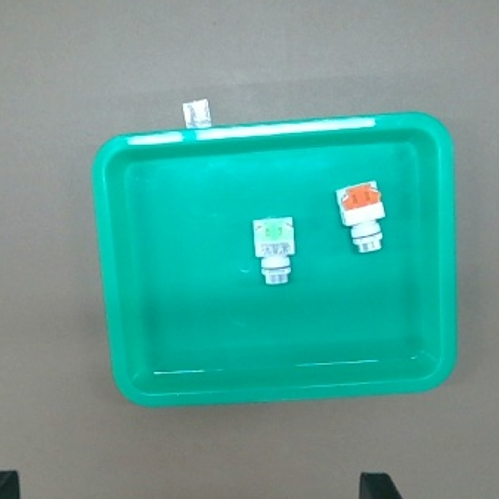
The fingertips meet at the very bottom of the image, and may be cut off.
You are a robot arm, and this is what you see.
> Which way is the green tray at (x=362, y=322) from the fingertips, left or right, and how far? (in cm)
right: 14
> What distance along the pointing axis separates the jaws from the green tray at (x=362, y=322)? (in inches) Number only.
16
